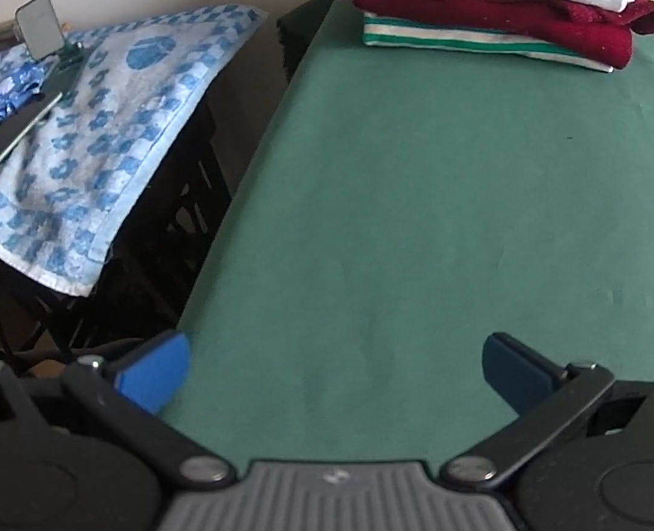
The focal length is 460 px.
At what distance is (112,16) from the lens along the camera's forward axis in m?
0.671

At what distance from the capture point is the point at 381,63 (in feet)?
1.316

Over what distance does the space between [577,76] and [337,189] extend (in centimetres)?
27.5

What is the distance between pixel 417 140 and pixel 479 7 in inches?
6.28

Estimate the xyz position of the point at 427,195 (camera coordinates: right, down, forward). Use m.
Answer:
(0.068, -0.047, 0.301)

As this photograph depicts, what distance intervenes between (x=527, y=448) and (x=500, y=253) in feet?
0.715

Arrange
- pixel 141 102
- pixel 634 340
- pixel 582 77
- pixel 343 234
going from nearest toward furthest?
pixel 634 340
pixel 343 234
pixel 582 77
pixel 141 102

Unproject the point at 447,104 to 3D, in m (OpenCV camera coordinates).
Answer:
(0.101, -0.134, 0.355)

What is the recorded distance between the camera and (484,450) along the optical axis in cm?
6.7

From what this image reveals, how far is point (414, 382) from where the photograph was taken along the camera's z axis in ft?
0.755

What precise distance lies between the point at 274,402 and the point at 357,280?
8.8 cm

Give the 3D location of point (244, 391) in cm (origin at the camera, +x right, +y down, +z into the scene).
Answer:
(-4.5, 6.9, 23.7)

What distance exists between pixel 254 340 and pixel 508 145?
0.234m

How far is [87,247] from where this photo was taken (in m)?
0.336

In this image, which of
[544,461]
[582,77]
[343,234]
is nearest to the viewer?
[544,461]

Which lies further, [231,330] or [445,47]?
[445,47]

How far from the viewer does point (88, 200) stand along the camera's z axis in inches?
14.09

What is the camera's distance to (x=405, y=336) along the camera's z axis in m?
0.245

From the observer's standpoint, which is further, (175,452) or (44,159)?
(44,159)

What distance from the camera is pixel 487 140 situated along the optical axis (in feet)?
1.068

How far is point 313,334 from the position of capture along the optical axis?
0.827ft

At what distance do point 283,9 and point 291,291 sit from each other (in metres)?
0.542

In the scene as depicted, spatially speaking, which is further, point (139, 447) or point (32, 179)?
point (32, 179)
